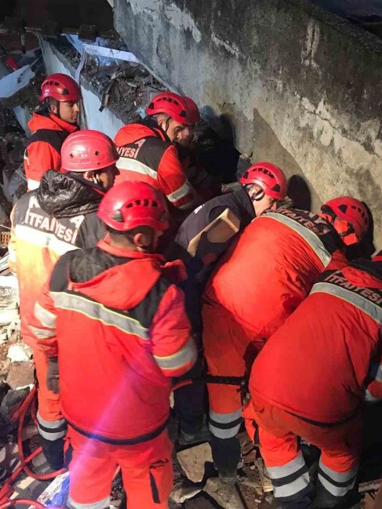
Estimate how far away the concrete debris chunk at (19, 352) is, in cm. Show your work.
Edges: (7, 353), (31, 353)
True size ≈ 22.4 cm
Apparent size = 31 - 7 = 24 px
Focal length ≈ 490 px
Depth = focal length · true size / apparent size = 490 · 22.4 / 24 = 457.3 cm
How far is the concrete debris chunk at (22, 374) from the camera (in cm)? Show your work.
Edges: (5, 377), (34, 377)
True size ≈ 24.8 cm
Apparent size = 34 - 5 = 29 px
Depth = focal length · true size / apparent size = 490 · 24.8 / 29 = 419.0 cm
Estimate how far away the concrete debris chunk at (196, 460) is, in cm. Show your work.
Edges: (190, 447), (201, 481)
True size ≈ 26.3 cm
Apparent size = √((201 - 190)² + (481 - 447)²) = 36 px
Depth = focal length · true size / apparent size = 490 · 26.3 / 36 = 358.0 cm
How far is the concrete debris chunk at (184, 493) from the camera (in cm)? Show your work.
Edges: (169, 501), (199, 484)
True size ≈ 23.9 cm
Apparent size = √((199 - 169)² + (501 - 484)²) = 34 px
Depth = focal length · true size / apparent size = 490 · 23.9 / 34 = 344.4 cm
